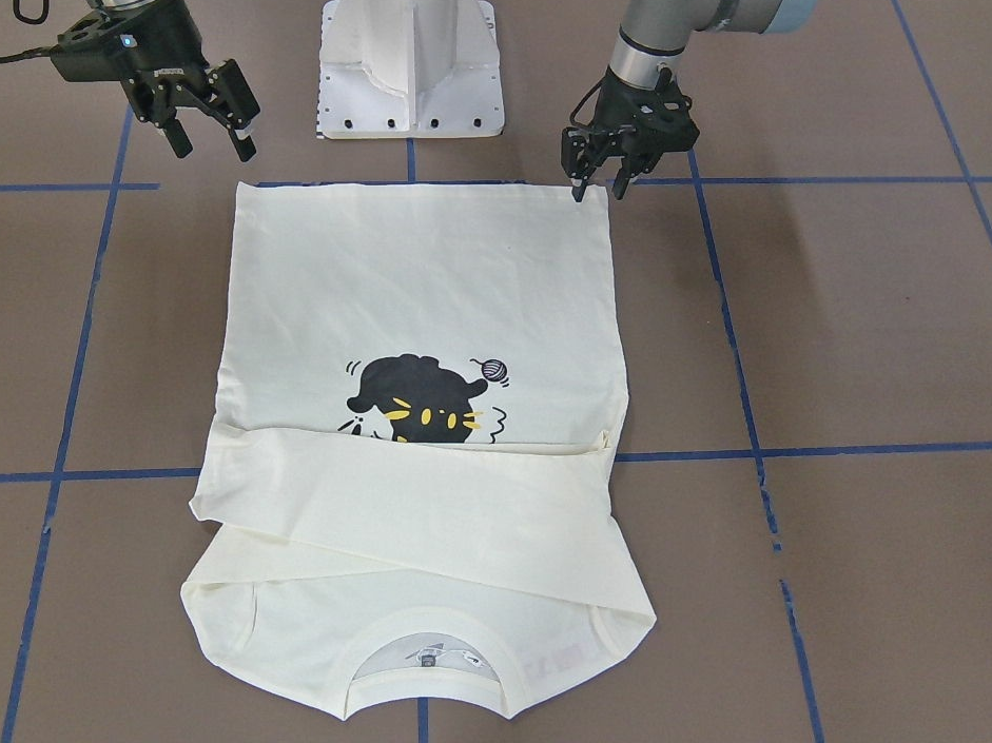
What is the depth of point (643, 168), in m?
0.935
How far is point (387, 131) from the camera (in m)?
1.020
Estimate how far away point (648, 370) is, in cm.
89.4
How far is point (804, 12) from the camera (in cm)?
76.2
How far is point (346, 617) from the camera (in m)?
0.758
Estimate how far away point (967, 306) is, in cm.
96.2
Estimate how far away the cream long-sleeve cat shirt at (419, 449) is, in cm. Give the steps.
Endpoints: (419, 182), (419, 716)
Actual span: about 65.5 cm
Apparent span = 716 - 182 = 534 px
Focal length: about 730 px
Depth = focal length * actual span / apparent span = 730 * 65.5 / 534 = 89.5 cm
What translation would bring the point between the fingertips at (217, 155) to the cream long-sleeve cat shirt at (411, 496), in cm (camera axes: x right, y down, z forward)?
21.4, 37.9, 0.9
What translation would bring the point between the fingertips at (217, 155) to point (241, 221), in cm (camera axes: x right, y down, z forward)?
-1.8, 4.4, 14.5
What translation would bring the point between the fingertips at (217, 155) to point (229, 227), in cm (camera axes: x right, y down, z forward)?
-3.7, 4.9, 15.5
